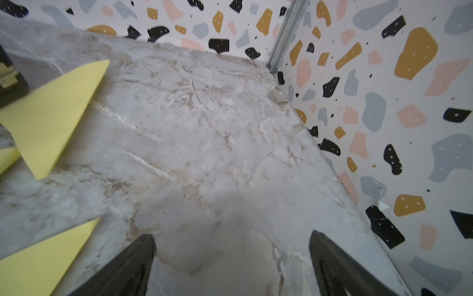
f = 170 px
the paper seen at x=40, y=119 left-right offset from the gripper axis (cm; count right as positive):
-21.1
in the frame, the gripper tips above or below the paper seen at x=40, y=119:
below
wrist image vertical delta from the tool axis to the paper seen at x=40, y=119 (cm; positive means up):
+3.3
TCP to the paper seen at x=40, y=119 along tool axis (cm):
10.8
